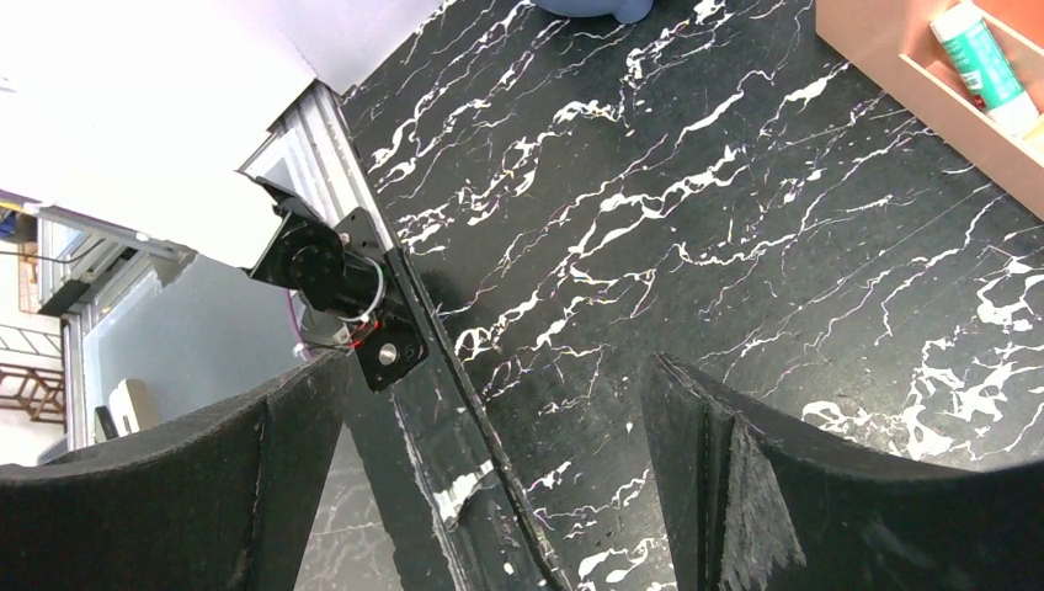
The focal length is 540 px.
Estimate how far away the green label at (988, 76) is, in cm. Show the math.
Actual size ~ 4.6 cm
Edge pixels: (964, 33), (1004, 104)
Size in the image = sqrt((1004 - 964)**2 + (104 - 33)**2) = 81 px
Distance = focal length * actual size / size in the image = 540 * 4.6 / 81 = 30.7 cm
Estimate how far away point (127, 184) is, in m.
0.320
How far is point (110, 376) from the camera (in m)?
0.733
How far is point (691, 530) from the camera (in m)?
0.109
